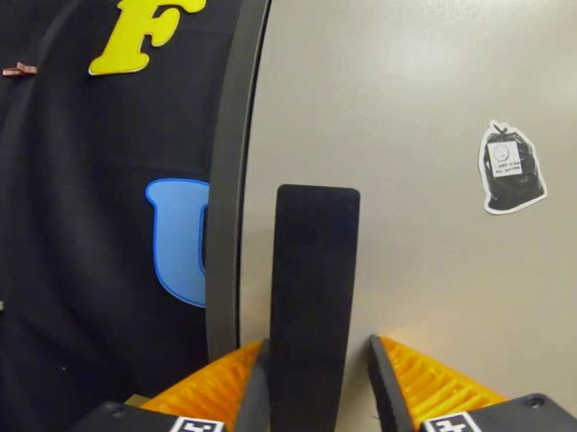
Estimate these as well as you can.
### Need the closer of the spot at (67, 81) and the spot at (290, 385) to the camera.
the spot at (290, 385)

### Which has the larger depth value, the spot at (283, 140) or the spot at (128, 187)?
the spot at (128, 187)

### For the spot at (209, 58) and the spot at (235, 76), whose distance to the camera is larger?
the spot at (209, 58)

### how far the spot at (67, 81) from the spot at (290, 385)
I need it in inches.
36.4 inches

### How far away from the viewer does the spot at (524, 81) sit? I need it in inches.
5.2 inches

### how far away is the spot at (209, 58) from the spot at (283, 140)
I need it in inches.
25.8 inches

